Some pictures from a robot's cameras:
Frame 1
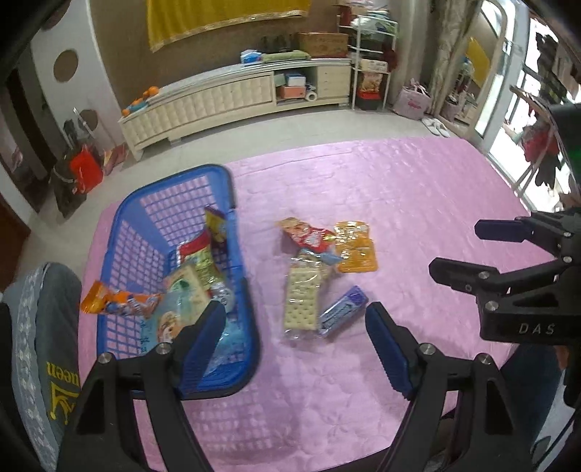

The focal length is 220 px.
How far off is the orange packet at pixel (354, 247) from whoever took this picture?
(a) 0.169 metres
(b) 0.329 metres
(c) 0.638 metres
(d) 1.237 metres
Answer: (b) 0.329 metres
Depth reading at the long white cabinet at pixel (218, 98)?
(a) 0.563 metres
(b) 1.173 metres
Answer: (b) 1.173 metres
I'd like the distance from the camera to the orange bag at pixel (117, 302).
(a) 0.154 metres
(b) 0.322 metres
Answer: (a) 0.154 metres
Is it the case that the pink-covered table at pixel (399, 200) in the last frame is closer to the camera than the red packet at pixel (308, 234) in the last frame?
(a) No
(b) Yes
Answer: (a) No
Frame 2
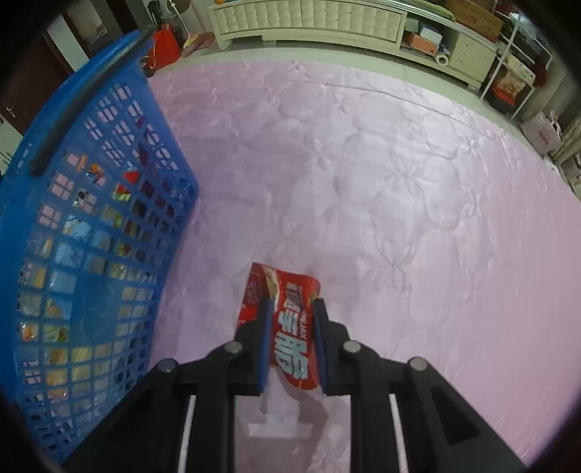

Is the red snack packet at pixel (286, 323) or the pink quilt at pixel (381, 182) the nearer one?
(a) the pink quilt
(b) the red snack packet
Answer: (b) the red snack packet
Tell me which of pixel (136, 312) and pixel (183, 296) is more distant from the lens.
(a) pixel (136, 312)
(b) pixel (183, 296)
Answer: (b) pixel (183, 296)
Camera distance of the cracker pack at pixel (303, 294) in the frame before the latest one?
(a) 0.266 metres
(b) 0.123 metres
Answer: (a) 0.266 metres
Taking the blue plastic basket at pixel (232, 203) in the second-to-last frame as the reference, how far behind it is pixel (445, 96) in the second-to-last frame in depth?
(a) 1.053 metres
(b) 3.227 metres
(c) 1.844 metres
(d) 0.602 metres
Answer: (a) 1.053 metres
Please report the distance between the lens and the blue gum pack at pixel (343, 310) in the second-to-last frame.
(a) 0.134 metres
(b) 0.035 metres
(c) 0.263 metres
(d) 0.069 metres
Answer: (c) 0.263 metres
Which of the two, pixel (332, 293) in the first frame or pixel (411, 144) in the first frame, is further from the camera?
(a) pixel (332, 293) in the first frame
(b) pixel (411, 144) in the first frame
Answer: (b) pixel (411, 144) in the first frame
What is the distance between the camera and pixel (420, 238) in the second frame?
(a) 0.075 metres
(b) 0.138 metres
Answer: (b) 0.138 metres
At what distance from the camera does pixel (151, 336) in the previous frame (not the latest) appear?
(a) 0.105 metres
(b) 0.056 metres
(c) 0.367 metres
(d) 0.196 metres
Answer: (d) 0.196 metres
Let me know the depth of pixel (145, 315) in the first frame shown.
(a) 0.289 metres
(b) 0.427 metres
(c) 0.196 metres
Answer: (c) 0.196 metres
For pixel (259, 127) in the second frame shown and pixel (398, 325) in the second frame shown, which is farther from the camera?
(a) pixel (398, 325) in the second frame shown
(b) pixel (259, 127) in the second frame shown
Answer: (b) pixel (259, 127) in the second frame shown
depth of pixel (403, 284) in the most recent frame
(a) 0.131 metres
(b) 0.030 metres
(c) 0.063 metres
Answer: (a) 0.131 metres
